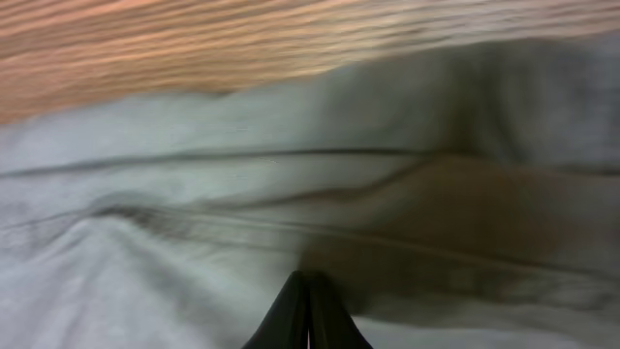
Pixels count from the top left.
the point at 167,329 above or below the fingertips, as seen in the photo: Below
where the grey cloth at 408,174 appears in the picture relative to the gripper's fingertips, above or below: Above
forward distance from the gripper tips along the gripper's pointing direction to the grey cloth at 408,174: 2.1cm
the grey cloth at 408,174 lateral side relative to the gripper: Right
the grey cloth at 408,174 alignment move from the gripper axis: Right: 3.3cm; up: 2.9cm
